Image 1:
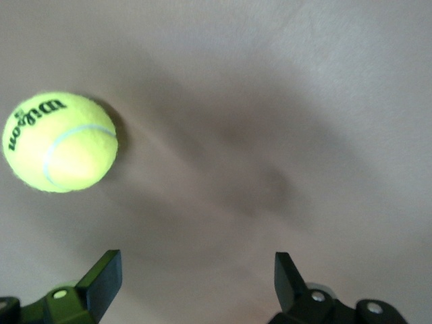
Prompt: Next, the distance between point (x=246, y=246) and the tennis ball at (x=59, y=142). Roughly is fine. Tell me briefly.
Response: Close to 16 centimetres.

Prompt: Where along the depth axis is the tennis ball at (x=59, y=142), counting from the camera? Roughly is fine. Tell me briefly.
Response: Roughly 16 centimetres.

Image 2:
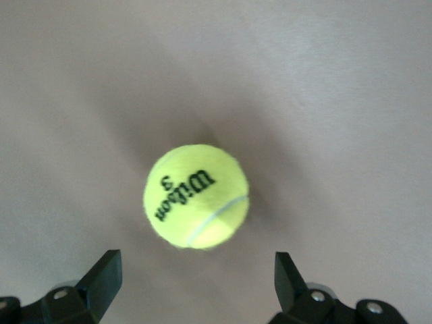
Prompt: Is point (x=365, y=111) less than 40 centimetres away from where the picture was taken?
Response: Yep.

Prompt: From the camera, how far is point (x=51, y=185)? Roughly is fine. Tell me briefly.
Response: It's about 23 centimetres away.

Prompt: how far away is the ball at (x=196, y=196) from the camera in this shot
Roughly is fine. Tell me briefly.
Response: It's 14 centimetres away.

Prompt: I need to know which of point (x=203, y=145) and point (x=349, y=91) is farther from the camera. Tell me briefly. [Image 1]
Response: It's point (x=203, y=145).

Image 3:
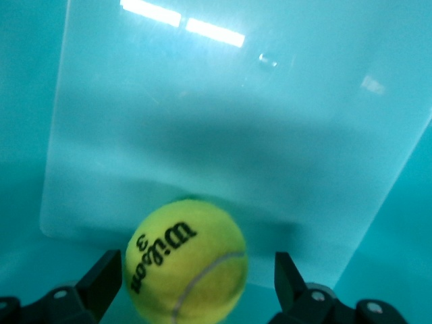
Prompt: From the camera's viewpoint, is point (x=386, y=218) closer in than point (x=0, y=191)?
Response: Nope.

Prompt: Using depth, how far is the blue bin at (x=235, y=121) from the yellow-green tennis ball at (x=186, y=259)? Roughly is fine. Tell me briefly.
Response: Estimated: 8 centimetres.

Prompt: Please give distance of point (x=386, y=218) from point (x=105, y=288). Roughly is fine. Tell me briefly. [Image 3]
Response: Around 18 centimetres, point to point.

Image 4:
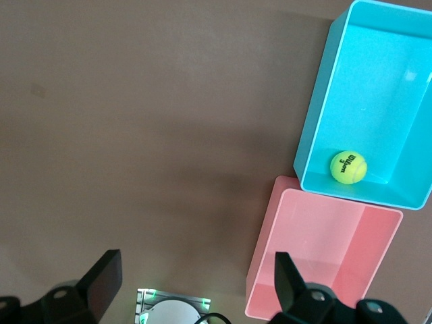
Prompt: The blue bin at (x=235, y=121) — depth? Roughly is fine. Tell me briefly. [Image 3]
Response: Its depth is about 16 centimetres.

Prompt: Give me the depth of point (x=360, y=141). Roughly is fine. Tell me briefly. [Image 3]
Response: Point (x=360, y=141) sits about 17 centimetres away.

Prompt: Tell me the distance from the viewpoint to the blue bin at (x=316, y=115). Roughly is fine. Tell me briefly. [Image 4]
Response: It's 47 centimetres away.

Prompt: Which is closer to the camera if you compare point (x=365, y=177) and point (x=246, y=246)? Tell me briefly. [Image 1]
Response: Closer: point (x=365, y=177)

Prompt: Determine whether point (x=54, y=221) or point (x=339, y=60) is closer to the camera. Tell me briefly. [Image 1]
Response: The closer one is point (x=339, y=60).

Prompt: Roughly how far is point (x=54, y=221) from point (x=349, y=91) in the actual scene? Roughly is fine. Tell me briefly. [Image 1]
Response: 28 centimetres or so.

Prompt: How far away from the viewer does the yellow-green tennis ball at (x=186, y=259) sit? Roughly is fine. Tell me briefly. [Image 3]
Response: About 13 centimetres from the camera.

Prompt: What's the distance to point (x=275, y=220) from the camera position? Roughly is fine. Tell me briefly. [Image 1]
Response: About 21 centimetres from the camera.

